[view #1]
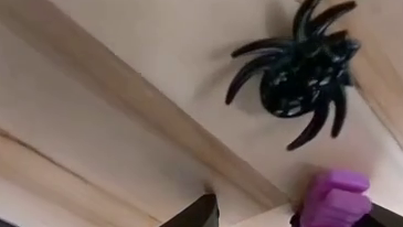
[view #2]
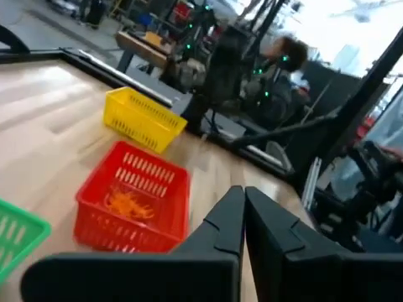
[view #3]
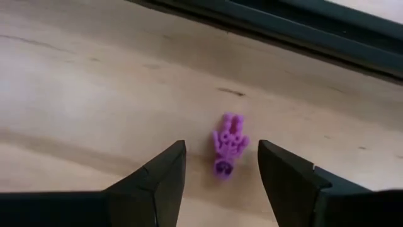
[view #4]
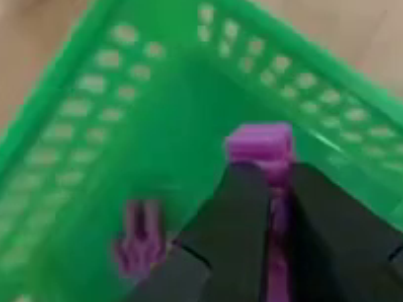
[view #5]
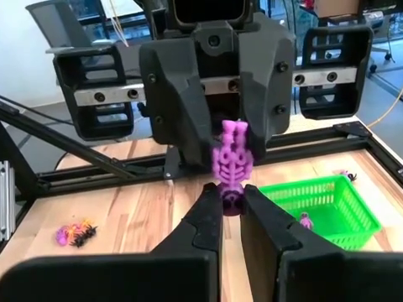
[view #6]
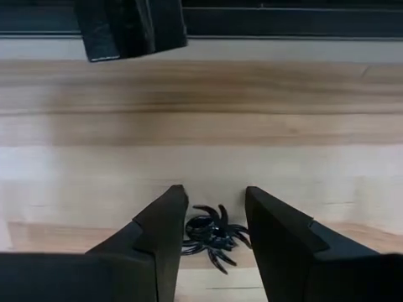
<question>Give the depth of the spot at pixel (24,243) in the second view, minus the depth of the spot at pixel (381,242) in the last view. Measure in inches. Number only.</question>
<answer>3.9</answer>
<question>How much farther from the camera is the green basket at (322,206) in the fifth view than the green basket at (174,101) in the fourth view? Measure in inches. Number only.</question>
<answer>10.6</answer>
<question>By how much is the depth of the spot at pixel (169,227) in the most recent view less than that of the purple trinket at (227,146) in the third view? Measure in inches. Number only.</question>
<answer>1.7</answer>
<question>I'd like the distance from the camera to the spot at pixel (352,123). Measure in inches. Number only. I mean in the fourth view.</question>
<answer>6.4</answer>
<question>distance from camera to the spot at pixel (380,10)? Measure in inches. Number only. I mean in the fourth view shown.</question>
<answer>7.2</answer>
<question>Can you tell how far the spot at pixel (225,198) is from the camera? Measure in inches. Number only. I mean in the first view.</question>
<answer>4.0</answer>
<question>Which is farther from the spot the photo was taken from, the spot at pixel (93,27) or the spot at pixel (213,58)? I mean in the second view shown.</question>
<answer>spot at pixel (93,27)</answer>
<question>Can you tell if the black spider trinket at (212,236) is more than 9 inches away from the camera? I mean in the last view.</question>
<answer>No.</answer>
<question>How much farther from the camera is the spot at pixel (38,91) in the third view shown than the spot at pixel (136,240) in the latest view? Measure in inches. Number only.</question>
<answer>1.9</answer>
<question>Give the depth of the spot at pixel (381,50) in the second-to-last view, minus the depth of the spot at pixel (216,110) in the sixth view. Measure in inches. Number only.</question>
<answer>113.8</answer>
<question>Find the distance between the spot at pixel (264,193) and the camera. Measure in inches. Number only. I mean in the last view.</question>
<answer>3.8</answer>
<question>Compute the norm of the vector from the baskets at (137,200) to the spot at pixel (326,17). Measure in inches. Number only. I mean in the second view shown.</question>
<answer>185.3</answer>
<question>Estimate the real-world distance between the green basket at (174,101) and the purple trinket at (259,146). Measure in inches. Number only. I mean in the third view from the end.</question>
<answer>3.3</answer>
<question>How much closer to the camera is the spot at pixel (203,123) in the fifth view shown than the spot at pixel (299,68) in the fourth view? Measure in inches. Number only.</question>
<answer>1.6</answer>
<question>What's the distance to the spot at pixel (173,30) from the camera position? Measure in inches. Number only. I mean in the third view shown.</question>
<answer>4.3</answer>
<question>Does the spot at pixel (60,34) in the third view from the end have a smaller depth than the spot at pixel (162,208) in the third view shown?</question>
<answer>No.</answer>
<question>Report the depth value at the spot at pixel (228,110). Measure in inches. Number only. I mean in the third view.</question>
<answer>4.4</answer>
